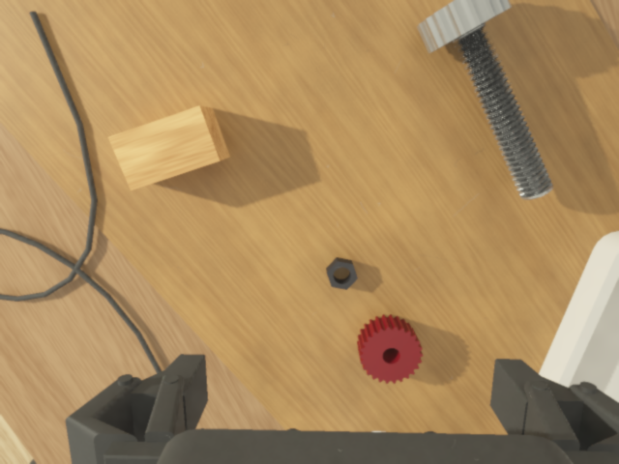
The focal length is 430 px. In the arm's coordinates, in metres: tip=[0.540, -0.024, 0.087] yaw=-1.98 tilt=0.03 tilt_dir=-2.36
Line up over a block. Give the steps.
Block: at (169, 146)
Going straight down, the gripper lands at: (331, 258)
Offset right in the image ≈ -0.099 m
Offset up in the image ≈ 0.079 m
Image right, in the arm's axes = (cos(yaw), sin(yaw)) = (cos(-1.98), sin(-1.98)) = (-0.398, -0.917)
Image up, in the arm's axes = (-sin(yaw), cos(yaw)) = (0.917, -0.398)
Move = offset right × image right + offset up × image up = -0.099 × (-0.398, -0.917) + 0.079 × (0.917, -0.398) = (0.112, 0.059) m
New position = tip + move = (0.540, -0.024) + (0.112, 0.059) = (0.652, 0.035) m
Distance to move = √(0.112² + 0.059²) = 0.127 m
Lined up before the move (within 0.02 m)? 0.127 ≥ 0.02, so no
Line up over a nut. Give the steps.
Nut: at (344, 281)
Going straight down, the gripper lands at: (331, 258)
Offset right in the image ≈ 0.009 m
Offset up in the image ≈ -0.015 m
Image right, in the arm's axes = (cos(yaw), sin(yaw)) = (cos(-1.98), sin(-1.98)) = (-0.398, -0.917)
Image up, in the arm's axes = (-sin(yaw), cos(yaw)) = (0.917, -0.398)
Move = offset right × image right + offset up × image up = 0.009 × (-0.398, -0.917) + (-0.015) × (0.917, -0.398) = (-0.017, -0.002) m
New position = tip + move = (0.540, -0.024) + (-0.017, -0.002) = (0.523, -0.026) m
Distance to move = √((-0.017)² + (-0.002)²) = 0.017 m
Lined up before the move (within 0.02 m)? 0.017 < 0.02, so yes
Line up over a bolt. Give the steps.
Bolt: at (490, 87)
Going straight down, the gripper lands at: (331, 258)
Offset right in the image ≈ 0.088 m
Offset up in the image ≈ 0.113 m
Image right, in the arm's axes = (cos(yaw), sin(yaw)) = (cos(-1.98), sin(-1.98)) = (-0.398, -0.917)
Image up, in the arm's axes = (-sin(yaw), cos(yaw)) = (0.917, -0.398)
Move = offset right × image right + offset up × image up = 0.088 × (-0.398, -0.917) + 0.113 × (0.917, -0.398) = (0.069, -0.126) m
New position = tip + move = (0.540, -0.024) + (0.069, -0.126) = (0.609, -0.150) m
Distance to move = √(0.069² + (-0.126)²) = 0.144 m
Lined up before the move (within 0.02 m)? 0.144 ≥ 0.02, so no
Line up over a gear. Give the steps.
Gear: at (392, 359)
Going straight down, the gripper lands at: (331, 258)
Offset right in the image ≈ 0.044 m
Offset up in the image ≈ -0.070 m
Image right, in the arm's axes = (cos(yaw), sin(yaw)) = (cos(-1.98), sin(-1.98)) = (-0.398, -0.917)
Image up, in the arm's axes = (-sin(yaw), cos(yaw)) = (0.917, -0.398)
Move = offset right × image right + offset up × image up = 0.044 × (-0.398, -0.917) + (-0.070) × (0.917, -0.398) = (-0.082, -0.012) m
New position = tip + move = (0.540, -0.024) + (-0.082, -0.012) = (0.458, -0.036) m
Distance to move = √((-0.082)² + (-0.012)²) = 0.083 m
Lined up before the move (within 0.02 m)? 0.083 ≥ 0.02, so no
